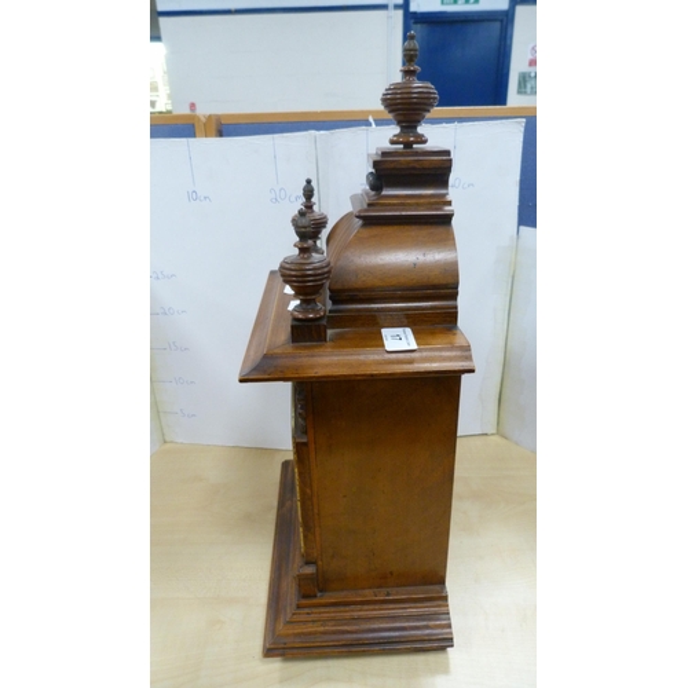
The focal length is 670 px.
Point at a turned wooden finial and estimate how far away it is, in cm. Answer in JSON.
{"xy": [409, 99], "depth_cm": 49.7}
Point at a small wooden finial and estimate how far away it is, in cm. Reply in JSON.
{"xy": [306, 271], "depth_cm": 47.3}
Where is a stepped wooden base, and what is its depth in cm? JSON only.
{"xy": [344, 607], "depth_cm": 59.6}
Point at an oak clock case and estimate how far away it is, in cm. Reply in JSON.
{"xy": [366, 406], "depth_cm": 52.1}
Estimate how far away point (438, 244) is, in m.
0.51
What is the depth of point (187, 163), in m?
0.72
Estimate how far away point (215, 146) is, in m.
0.71
